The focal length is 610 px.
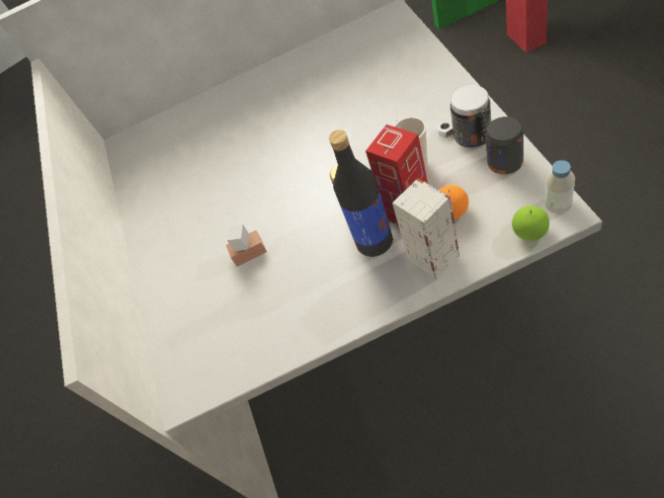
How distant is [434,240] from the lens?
41.17 inches

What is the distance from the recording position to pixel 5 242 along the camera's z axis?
250.8 cm

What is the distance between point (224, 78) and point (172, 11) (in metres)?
0.232

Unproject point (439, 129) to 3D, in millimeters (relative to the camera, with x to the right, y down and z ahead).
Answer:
(232, -257, 1318)

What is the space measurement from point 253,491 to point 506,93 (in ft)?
5.361

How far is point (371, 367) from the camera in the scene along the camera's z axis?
1.793 metres

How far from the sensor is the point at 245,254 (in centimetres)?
125.4

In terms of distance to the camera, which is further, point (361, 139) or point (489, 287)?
point (489, 287)

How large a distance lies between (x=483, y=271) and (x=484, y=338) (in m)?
0.687

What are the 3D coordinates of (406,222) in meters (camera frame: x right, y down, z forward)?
(0.128, -0.045, 1.046)

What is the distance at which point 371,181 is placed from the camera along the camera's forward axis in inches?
41.44

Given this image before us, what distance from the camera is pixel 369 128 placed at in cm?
134.9

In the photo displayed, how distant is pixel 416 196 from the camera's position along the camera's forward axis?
1024 millimetres

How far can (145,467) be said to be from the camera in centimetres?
179.8

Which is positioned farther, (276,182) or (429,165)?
(276,182)

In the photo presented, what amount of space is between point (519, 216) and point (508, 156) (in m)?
0.144

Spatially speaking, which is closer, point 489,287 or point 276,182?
point 276,182
